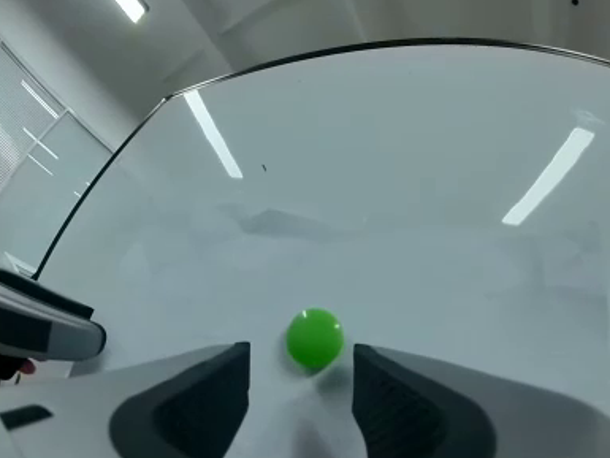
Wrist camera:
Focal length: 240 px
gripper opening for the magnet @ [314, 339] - 3.1 cm
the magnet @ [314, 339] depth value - 11.0 cm
